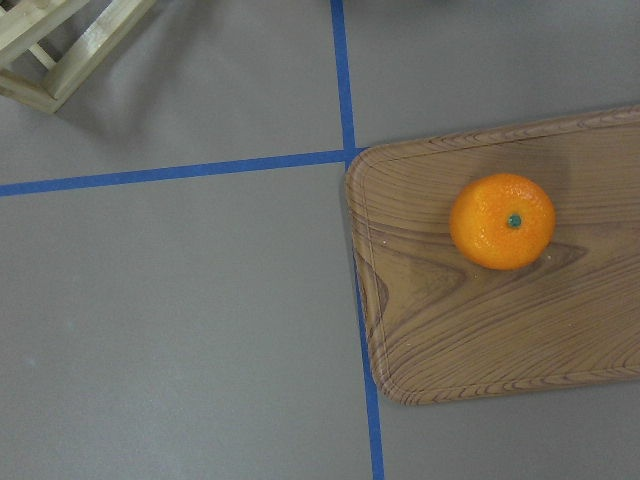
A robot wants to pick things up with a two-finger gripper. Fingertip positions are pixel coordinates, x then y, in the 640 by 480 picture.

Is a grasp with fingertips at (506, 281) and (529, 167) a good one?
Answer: Yes

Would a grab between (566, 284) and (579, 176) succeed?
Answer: No

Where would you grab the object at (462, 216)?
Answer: [[492, 280], [498, 161]]

